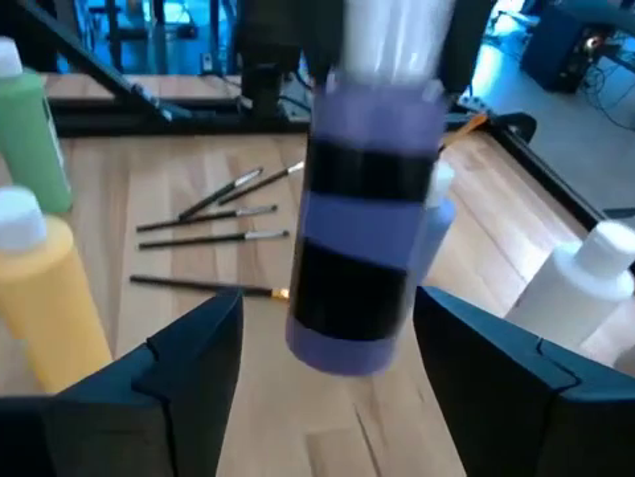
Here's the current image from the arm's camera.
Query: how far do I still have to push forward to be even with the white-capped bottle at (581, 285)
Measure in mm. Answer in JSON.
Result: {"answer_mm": 136}
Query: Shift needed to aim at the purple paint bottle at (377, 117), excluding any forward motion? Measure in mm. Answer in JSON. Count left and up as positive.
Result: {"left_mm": -6, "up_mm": 47}
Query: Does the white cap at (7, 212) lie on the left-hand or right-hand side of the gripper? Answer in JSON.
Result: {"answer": "left"}
